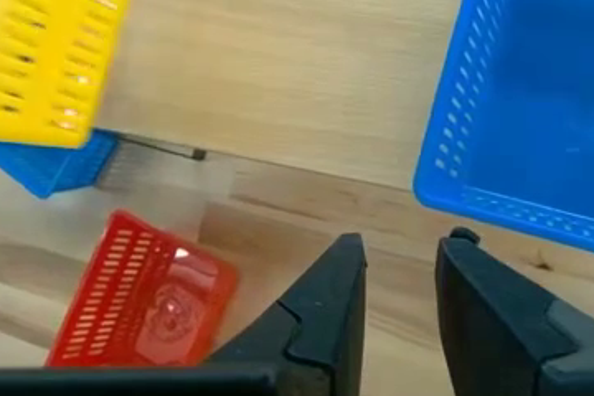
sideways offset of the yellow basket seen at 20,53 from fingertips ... Left 17.9 centimetres.
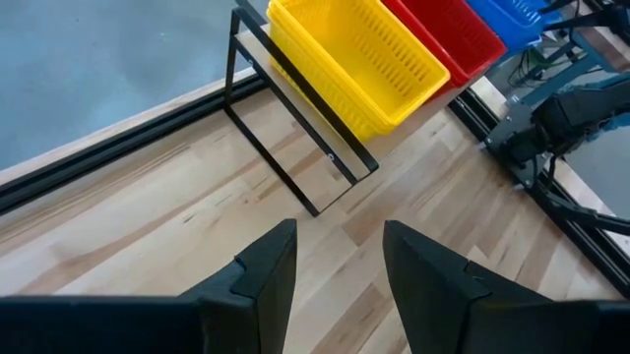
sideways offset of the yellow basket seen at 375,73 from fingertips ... Right 5.5 centimetres.
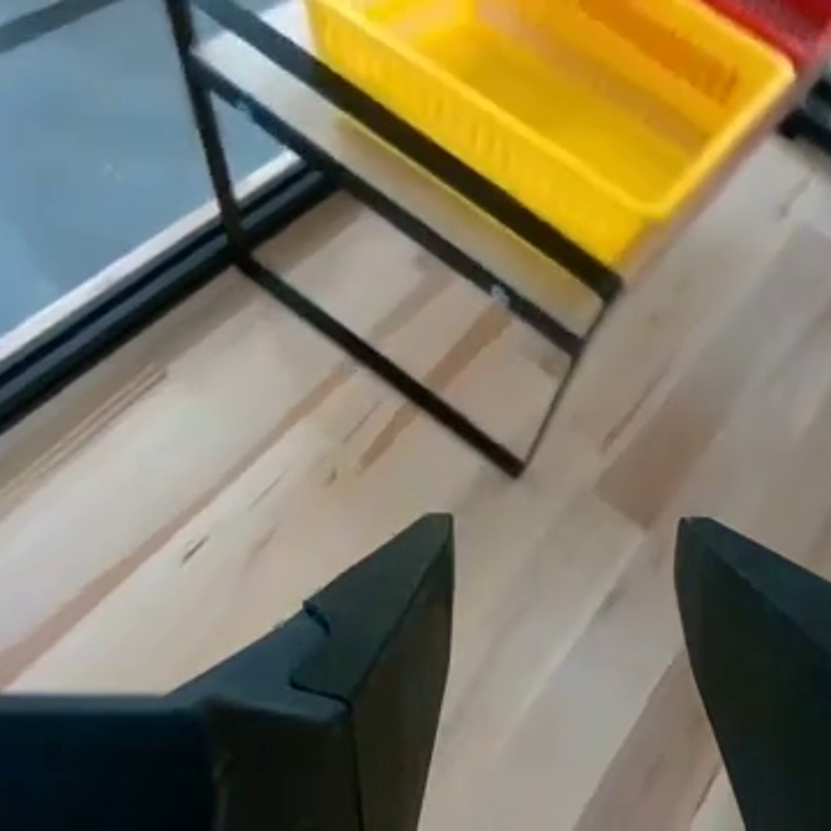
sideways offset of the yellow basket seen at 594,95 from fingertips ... Right 2.5 centimetres.
